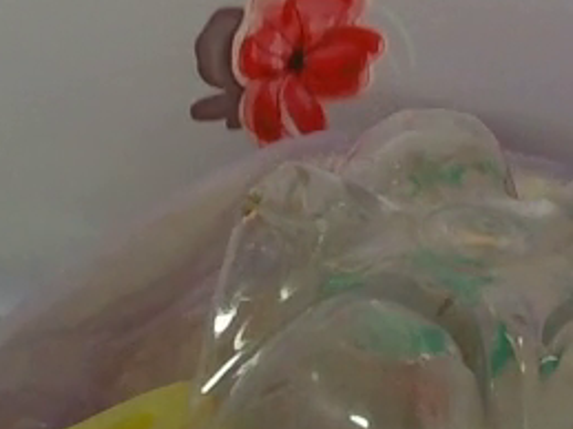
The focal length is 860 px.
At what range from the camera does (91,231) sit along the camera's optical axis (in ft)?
1.685

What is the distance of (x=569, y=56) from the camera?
0.412 m

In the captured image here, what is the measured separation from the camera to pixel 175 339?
23.2 centimetres

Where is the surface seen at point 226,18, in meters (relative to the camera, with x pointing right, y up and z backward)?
(-0.028, 0.092, -0.407)

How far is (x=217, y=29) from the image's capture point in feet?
1.353

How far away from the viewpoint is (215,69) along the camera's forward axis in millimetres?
429

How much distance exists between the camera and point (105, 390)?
22.0 centimetres

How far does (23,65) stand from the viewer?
0.432 m

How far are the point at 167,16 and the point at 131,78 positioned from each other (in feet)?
0.137

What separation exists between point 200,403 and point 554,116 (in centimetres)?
39.2

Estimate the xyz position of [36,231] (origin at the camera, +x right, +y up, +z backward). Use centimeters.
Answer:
(-13.7, -0.7, -51.4)

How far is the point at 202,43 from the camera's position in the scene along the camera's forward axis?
41.8 cm

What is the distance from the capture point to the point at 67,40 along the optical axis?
42.1 centimetres

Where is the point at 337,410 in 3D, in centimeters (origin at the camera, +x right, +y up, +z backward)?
(0.5, -1.6, -7.6)

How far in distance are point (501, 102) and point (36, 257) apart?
0.281m
